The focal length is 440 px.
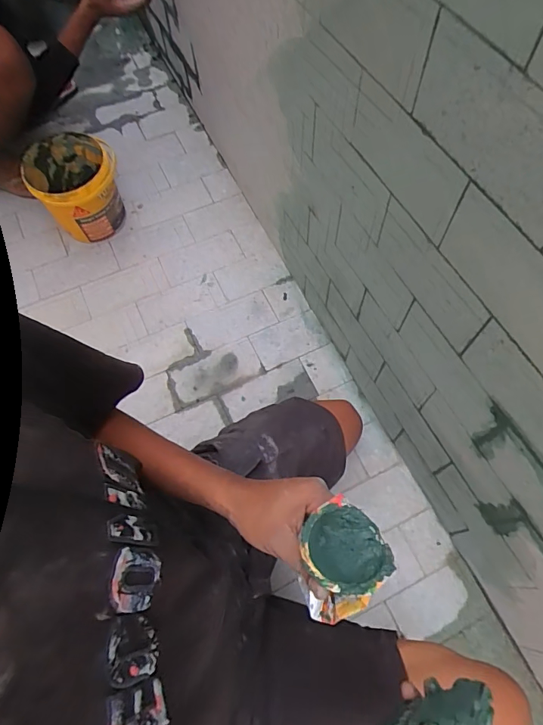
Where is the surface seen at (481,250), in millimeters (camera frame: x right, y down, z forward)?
(216, -115, 450)

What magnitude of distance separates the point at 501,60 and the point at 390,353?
0.470 metres

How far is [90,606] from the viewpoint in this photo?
24.6cm

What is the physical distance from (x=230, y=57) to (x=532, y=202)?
94.4cm

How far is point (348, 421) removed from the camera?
0.878 metres

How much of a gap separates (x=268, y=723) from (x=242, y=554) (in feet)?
0.596

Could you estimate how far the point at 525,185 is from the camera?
361 millimetres

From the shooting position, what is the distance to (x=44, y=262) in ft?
3.999

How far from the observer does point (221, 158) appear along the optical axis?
4.549 ft

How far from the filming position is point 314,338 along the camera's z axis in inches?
41.48

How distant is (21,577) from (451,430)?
0.606 m

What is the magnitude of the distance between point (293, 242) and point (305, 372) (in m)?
0.315

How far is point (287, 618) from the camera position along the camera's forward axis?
0.576 m

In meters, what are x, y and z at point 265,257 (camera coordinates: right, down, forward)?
(-0.015, -0.283, 1.183)

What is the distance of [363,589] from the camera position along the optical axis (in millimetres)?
306

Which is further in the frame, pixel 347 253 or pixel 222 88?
pixel 222 88

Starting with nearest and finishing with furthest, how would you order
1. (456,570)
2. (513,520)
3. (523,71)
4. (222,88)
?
(523,71) < (513,520) < (456,570) < (222,88)

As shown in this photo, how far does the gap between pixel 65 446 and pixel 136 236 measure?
109.2cm

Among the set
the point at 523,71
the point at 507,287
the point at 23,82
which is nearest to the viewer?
the point at 523,71

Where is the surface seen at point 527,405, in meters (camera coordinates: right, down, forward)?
(0.281, 0.047, 0.480)

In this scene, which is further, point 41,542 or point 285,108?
point 285,108

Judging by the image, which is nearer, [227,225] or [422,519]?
[422,519]

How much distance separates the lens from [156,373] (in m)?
1.031
